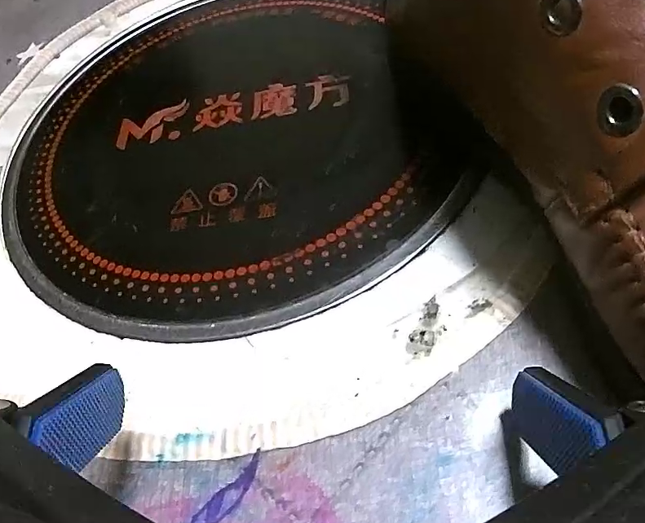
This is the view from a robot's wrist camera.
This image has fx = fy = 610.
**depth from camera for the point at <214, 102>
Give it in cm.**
The estimated depth of the point at <214, 102> from the camera is 27.7 centimetres.

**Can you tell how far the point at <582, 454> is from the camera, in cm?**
The depth of the point at <582, 454> is 11.0 centimetres.

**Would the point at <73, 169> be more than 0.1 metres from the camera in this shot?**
yes

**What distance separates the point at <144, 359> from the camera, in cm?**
From the lens, the point at <144, 359> is about 19.7 centimetres away.

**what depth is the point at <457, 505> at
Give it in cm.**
The camera is separated from the point at <457, 505> by 15.1 centimetres.

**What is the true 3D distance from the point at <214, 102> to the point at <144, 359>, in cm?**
The vector from the point at <214, 102> to the point at <144, 359> has a length of 13.5 centimetres.

